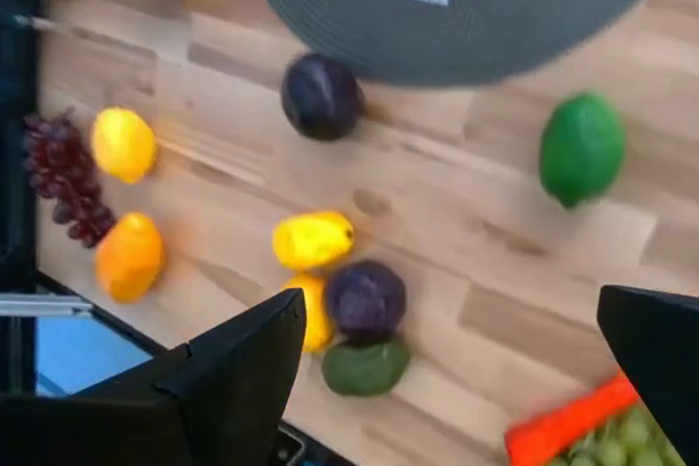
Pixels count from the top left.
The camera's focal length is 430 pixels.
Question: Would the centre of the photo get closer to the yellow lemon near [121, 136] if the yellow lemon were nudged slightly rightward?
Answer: yes

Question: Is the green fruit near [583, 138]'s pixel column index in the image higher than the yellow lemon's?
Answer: yes

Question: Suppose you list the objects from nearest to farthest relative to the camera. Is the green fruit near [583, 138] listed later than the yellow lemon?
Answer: no

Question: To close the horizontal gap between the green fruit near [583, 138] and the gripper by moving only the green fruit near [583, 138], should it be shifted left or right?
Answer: left

